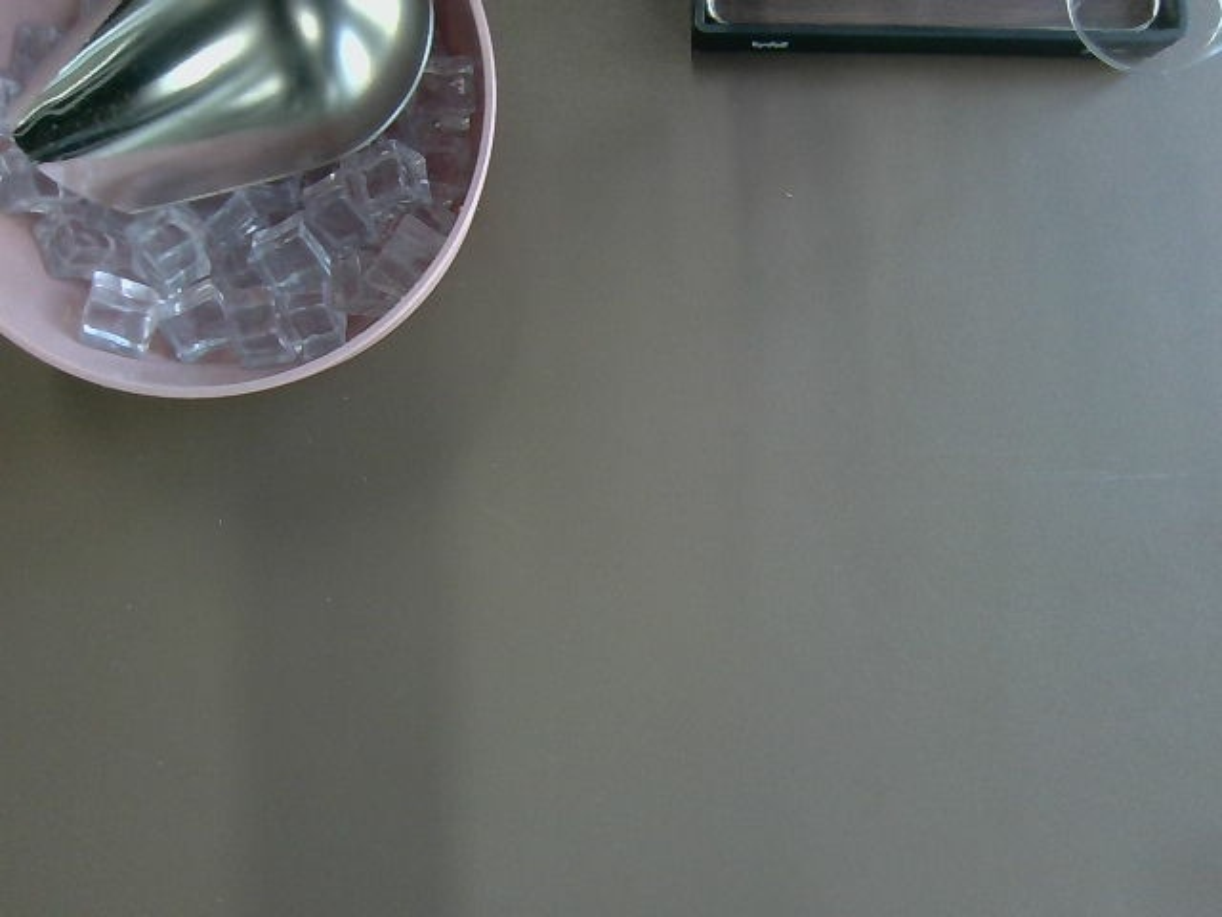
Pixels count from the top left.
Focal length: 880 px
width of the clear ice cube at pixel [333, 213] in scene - 0.8 inches
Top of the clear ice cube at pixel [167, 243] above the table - 2.3 inches
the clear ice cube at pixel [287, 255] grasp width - 1.0 inches
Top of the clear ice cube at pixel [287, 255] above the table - 2.2 inches
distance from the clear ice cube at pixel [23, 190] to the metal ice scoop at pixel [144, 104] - 2.9 inches
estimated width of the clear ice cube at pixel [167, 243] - 1.0 inches
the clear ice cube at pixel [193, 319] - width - 1.0 inches
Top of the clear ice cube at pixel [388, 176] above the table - 2.5 inches
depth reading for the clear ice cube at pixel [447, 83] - 12.3 inches
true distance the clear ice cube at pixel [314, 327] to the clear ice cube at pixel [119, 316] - 2.7 inches
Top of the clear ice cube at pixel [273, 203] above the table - 2.3 inches
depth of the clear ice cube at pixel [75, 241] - 12.8 inches
